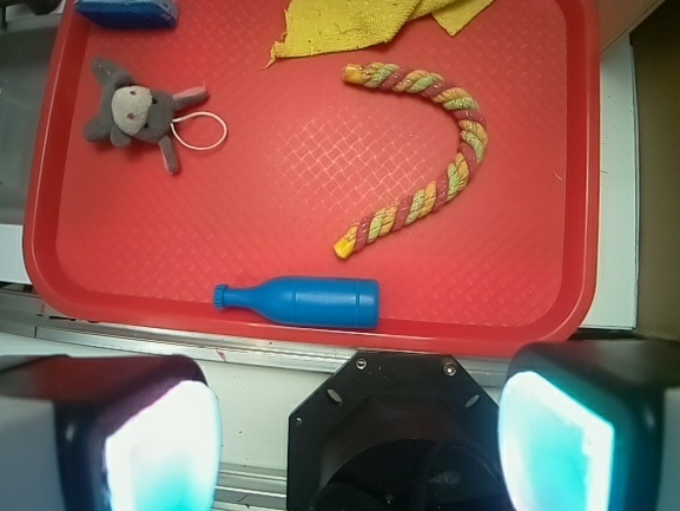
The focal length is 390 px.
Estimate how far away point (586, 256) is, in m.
0.26
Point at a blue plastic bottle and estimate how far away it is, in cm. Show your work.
Pixel: (302, 301)
Endpoints: (213, 298), (378, 305)
Apparent size = sqrt((378 - 213)**2 + (305 - 298)**2) = 165 px
Real size ~ 11.2 cm
Distance = focal length * real size / apparent size = 390 * 11.2 / 165 = 26.5 cm
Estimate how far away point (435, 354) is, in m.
0.26
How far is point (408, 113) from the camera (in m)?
0.28
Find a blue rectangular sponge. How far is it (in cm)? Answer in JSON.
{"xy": [126, 6], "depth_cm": 27.9}
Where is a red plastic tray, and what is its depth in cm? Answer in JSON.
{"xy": [585, 187], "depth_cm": 26.2}
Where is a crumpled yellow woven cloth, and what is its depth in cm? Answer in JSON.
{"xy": [383, 4], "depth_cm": 27.1}
